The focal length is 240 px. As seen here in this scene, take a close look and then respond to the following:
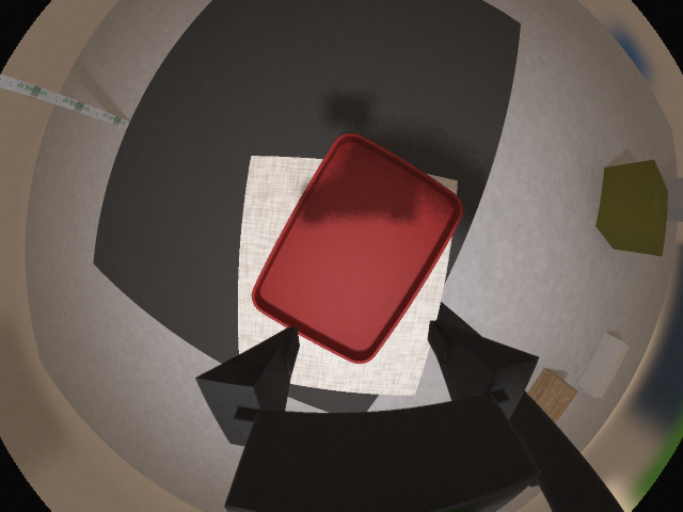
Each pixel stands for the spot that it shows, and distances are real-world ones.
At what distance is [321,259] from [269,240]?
0.09m

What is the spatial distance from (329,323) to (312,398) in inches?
6.74

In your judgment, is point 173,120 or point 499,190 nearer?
point 173,120

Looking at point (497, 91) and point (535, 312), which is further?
point (535, 312)

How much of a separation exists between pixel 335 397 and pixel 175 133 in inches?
23.95

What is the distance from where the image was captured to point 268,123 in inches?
13.86

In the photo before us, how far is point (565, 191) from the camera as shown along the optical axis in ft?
3.37

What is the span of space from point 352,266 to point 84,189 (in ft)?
7.82

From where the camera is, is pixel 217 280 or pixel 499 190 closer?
pixel 217 280

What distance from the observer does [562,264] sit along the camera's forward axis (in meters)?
1.08

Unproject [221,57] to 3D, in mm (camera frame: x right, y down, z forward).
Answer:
(-250, -414, 334)

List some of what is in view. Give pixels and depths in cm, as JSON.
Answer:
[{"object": "tray", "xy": [356, 249], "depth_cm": 36.8}]

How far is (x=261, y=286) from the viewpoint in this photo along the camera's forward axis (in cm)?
38.1

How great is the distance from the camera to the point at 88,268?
1211 mm

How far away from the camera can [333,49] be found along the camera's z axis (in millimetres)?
330

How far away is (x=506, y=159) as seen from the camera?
3.387 feet

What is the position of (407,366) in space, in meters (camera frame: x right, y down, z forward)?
(0.119, 0.200, 0.393)

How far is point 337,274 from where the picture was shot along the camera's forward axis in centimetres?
37.4
